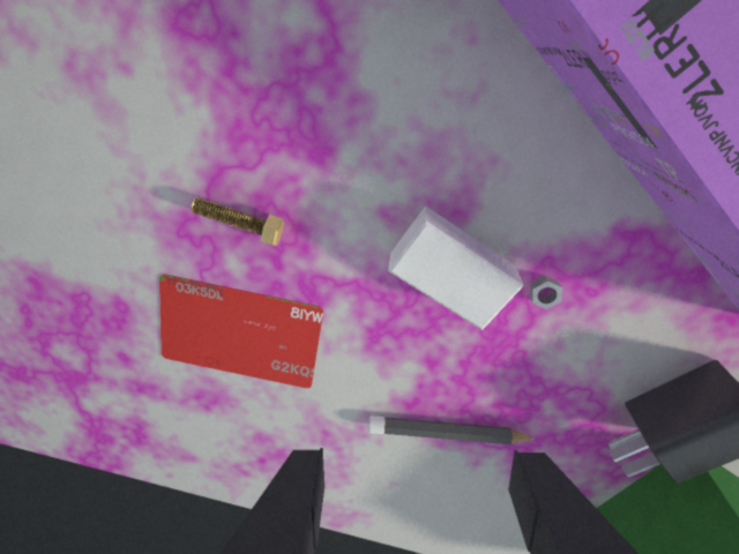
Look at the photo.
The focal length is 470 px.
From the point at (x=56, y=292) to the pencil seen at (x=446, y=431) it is 22.4 cm.
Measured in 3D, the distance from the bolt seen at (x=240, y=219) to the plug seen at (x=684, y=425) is 22.1 cm.
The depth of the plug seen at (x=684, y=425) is 21.3 cm.
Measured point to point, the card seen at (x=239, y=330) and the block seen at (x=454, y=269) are 12.1 cm apart.
